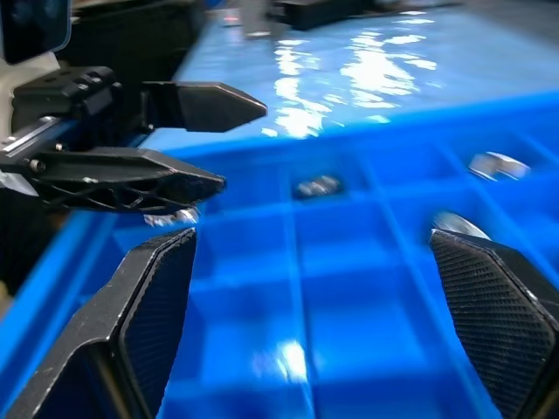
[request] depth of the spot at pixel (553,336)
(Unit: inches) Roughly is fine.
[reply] Roughly 2 in from the viewpoint.
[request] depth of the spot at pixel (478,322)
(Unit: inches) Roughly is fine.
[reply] Roughly 3 in from the viewpoint.
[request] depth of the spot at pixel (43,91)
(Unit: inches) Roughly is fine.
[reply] Roughly 6 in from the viewpoint.
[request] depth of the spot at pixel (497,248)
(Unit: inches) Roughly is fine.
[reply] Roughly 3 in from the viewpoint.
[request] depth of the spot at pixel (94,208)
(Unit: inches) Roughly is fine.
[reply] Roughly 5 in from the viewpoint.
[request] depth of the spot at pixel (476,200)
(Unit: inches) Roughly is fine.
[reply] Roughly 7 in from the viewpoint.
